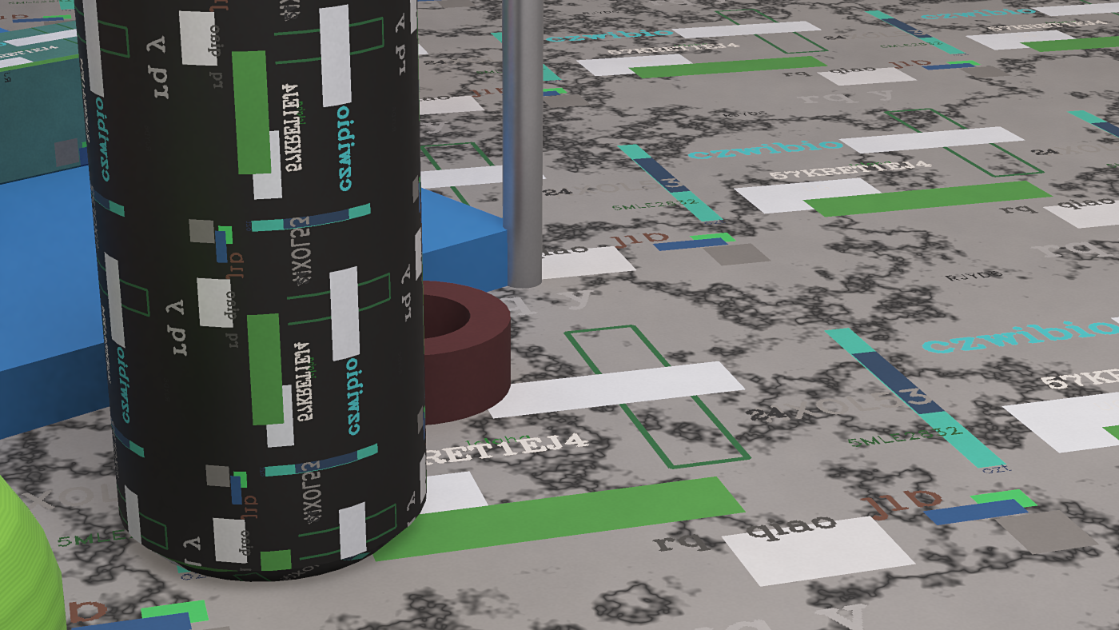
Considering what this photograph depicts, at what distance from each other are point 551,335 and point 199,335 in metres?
0.169

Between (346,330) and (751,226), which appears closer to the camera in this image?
(346,330)

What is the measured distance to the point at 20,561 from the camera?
29.8 cm

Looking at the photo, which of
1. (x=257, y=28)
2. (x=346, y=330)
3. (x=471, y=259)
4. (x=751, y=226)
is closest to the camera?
(x=257, y=28)

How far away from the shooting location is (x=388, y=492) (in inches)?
15.52

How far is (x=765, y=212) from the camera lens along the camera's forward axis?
0.624m

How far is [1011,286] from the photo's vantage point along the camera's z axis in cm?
56.1

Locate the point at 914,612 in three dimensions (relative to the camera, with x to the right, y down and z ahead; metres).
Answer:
(0.073, 0.061, 0.384)

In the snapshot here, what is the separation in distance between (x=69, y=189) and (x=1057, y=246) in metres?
0.313

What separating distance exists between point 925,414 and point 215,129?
210 millimetres

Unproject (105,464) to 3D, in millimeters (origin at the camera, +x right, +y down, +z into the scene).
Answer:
(-108, 36, 444)

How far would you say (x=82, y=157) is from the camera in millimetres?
604

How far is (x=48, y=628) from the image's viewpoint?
0.301 m

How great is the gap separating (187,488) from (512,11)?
0.199m

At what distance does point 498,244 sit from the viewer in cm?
55.0

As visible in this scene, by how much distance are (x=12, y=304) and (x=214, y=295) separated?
15.0cm

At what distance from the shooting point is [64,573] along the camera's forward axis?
1.298ft

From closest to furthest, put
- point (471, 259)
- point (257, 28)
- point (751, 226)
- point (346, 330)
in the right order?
point (257, 28)
point (346, 330)
point (471, 259)
point (751, 226)

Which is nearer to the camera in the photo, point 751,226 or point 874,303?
point 874,303

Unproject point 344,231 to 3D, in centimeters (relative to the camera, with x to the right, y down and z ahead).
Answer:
(-4.2, -1.6, 36.5)

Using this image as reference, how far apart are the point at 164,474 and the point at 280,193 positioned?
68 mm

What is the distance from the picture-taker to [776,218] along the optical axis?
61.8cm
